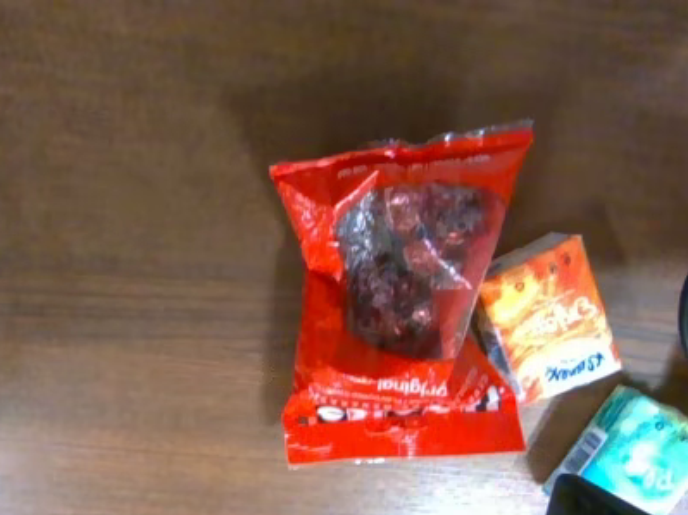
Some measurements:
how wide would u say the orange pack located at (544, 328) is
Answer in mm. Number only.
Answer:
56
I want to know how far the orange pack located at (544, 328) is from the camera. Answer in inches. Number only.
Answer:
11
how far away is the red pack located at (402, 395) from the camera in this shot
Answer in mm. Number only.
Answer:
249
